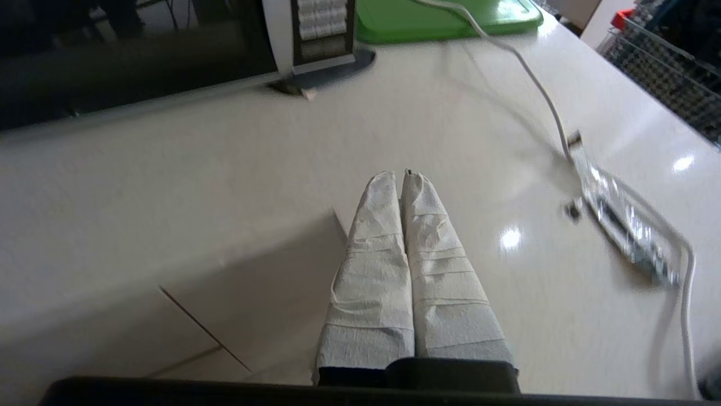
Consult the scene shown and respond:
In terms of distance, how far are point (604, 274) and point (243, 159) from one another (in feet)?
1.59

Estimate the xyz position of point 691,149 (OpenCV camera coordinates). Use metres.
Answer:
(0.512, -0.090, 0.561)

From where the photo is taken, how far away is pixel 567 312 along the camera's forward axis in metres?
0.41

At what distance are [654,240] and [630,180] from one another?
97 mm

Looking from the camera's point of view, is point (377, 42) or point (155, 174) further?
point (377, 42)

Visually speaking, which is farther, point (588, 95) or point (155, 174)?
point (588, 95)

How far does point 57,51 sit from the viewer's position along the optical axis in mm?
379

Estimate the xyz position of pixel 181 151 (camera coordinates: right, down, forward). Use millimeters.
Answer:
(-246, -74, 491)

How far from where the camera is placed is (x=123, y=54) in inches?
16.15

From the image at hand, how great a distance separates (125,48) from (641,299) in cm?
67.0

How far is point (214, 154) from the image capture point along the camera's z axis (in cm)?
49.2

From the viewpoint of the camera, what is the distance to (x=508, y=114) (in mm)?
572

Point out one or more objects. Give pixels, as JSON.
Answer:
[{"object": "white cable", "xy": [541, 91]}]

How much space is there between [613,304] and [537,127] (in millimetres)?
276

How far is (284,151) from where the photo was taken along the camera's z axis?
0.50 m

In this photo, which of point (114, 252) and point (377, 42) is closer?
point (114, 252)

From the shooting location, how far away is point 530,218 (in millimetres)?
472

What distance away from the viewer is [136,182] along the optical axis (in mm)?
461
